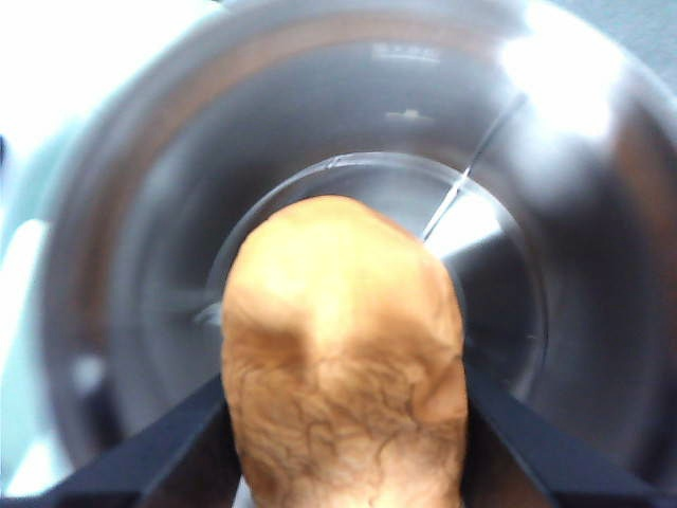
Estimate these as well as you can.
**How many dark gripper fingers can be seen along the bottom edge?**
There are two dark gripper fingers.

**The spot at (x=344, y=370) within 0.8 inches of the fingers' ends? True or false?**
false

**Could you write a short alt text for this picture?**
A wrinkled orange-brown lump seen up close in front of a shiny, round metal container.

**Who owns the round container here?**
I can't tell who owns it from a photo.

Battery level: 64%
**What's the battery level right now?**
It's at 64%.

